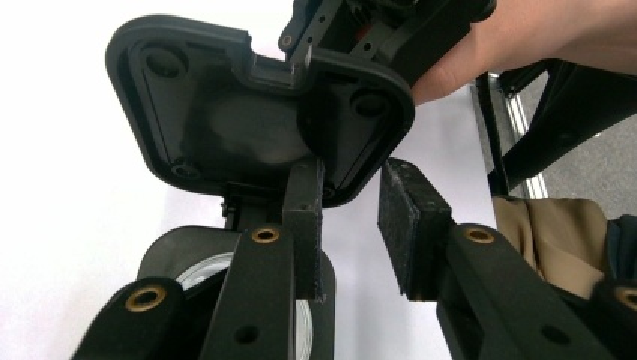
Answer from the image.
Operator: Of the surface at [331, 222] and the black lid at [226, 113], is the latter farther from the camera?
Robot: no
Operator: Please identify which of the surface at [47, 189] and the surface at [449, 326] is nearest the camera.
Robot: the surface at [449, 326]
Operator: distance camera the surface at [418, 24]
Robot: about 11.4 cm
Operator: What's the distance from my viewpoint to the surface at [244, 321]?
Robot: about 5.2 cm
